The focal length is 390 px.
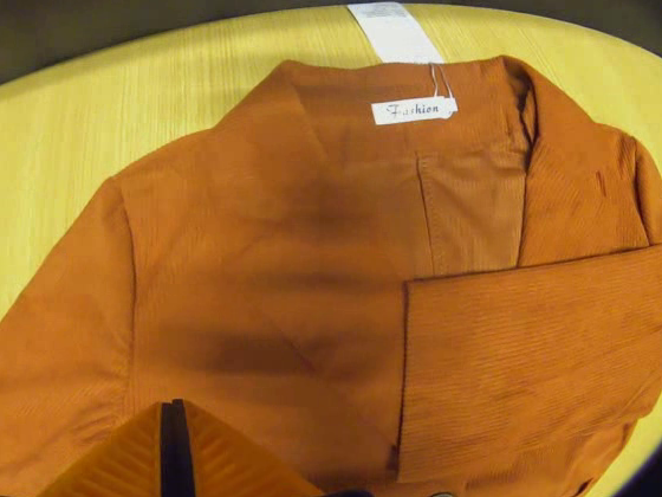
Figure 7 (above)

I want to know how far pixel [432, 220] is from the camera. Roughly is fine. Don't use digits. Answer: Nine inches
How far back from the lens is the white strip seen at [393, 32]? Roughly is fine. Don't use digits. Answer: Ten inches
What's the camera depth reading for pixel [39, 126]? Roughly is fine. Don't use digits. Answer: Nine inches
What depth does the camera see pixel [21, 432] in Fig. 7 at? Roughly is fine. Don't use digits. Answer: Seven inches
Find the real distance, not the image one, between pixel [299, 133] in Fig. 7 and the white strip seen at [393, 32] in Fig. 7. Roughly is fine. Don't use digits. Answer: Six inches
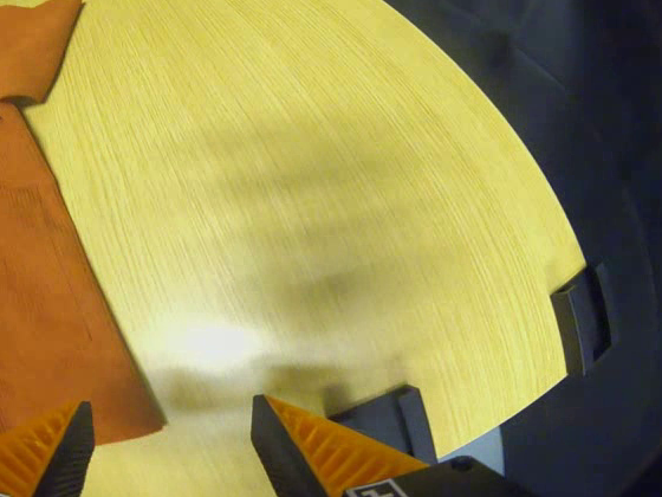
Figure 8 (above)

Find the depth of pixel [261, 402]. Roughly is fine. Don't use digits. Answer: Six inches
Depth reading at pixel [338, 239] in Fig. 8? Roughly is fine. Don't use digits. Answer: Nine inches
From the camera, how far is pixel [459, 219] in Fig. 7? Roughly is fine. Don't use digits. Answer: Nine inches
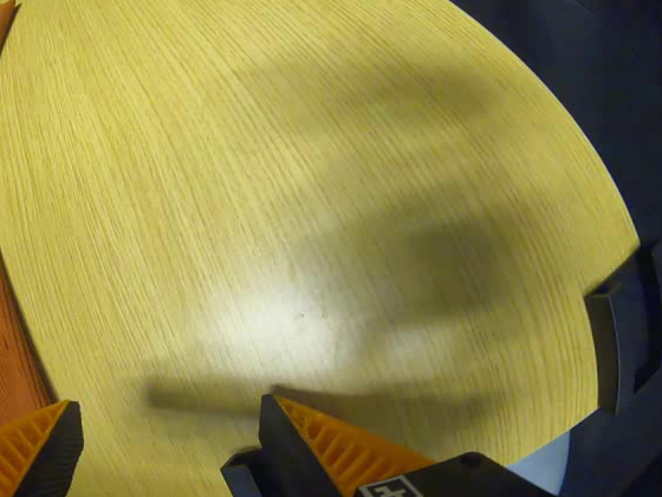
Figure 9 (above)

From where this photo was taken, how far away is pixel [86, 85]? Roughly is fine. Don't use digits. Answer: Eight inches
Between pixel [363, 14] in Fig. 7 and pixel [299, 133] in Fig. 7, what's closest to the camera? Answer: Pixel [299, 133] in Fig. 7
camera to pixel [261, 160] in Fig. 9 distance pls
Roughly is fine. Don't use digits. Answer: Seven inches
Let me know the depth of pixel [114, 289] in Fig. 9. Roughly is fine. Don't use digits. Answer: Seven inches
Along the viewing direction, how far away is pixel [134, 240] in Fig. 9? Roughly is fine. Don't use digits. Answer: Seven inches
